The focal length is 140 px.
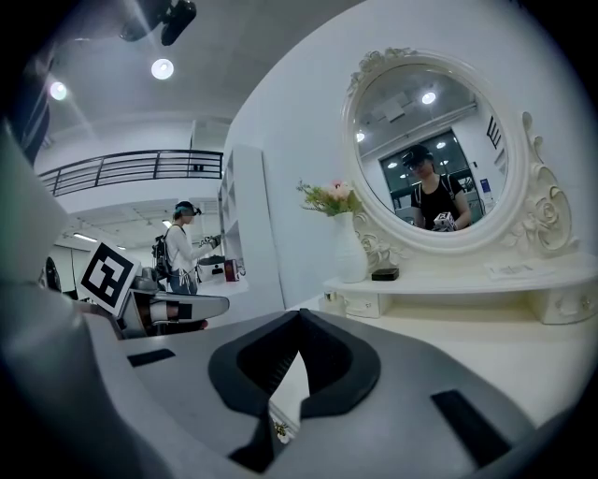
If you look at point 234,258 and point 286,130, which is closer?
point 286,130

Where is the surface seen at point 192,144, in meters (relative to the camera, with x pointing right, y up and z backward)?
(-2.949, 2.629, -2.897)

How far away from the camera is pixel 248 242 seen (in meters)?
0.942

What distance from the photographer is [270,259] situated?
101.6cm

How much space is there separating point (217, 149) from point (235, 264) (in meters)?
3.758

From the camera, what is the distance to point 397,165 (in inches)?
13.50

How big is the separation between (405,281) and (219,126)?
204.36 inches

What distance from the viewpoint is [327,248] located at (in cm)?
63.7

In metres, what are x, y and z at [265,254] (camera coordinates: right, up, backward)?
(-0.247, -0.102, -1.003)

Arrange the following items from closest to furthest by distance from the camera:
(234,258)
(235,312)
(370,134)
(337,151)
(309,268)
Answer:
(370,134)
(337,151)
(309,268)
(235,312)
(234,258)

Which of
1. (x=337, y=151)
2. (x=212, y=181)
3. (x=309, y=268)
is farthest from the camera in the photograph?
(x=212, y=181)

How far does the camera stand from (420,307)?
0.285 meters

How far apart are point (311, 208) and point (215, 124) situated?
4852 mm

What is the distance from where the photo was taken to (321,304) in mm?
337

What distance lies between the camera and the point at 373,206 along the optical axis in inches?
15.25

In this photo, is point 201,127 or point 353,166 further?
point 201,127

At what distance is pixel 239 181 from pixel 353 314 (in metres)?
1.067

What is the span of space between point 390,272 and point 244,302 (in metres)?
0.888

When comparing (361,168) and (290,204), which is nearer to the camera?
(361,168)

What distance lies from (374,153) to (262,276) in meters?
0.941

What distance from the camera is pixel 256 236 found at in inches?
38.60

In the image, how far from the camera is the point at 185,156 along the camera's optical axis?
267.9cm

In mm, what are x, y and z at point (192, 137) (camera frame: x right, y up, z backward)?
(-3027, 2885, -2858)
